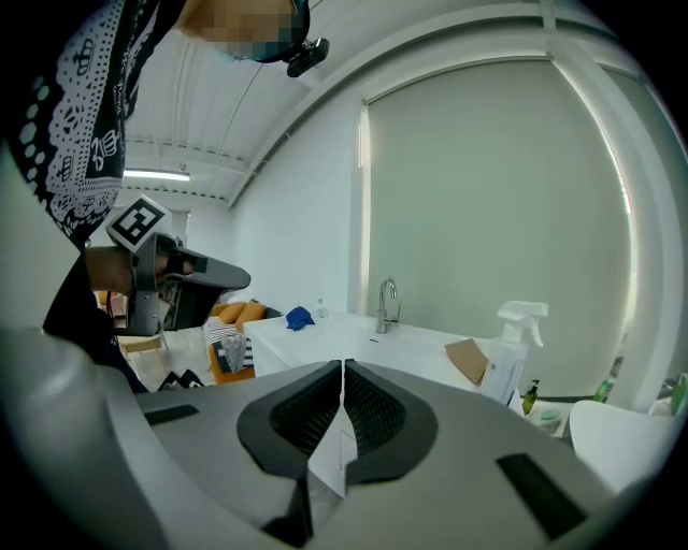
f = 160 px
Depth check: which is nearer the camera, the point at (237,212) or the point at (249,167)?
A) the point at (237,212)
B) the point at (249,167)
B
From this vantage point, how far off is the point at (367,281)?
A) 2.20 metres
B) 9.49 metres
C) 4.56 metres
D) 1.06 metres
D
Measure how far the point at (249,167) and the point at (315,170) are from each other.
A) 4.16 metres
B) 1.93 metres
B
